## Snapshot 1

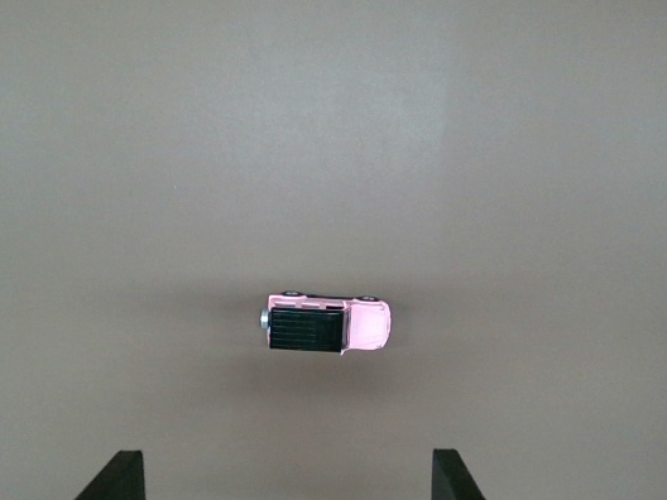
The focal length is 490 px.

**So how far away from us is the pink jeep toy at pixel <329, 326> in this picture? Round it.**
0.46m

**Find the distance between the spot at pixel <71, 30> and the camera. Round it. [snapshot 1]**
0.48m

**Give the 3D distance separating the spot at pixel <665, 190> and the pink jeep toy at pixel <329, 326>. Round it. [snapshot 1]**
0.37m

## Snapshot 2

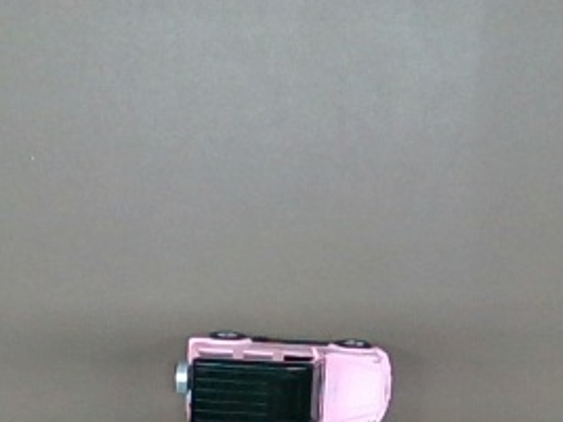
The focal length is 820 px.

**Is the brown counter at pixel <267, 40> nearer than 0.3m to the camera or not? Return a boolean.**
False

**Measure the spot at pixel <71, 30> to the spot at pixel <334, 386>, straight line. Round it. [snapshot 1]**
0.45m

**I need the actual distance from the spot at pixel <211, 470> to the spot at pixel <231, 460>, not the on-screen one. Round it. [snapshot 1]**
0.03m

